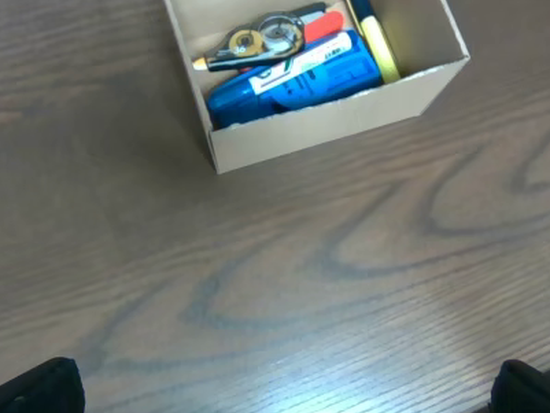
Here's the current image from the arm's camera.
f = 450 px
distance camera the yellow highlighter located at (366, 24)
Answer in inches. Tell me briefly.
Looks like 15.4 in.
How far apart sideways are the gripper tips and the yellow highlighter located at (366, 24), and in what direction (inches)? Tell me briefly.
Looks like 2.9 in right.
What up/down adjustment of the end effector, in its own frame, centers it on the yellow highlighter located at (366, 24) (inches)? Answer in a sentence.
Go 2.3 in up.
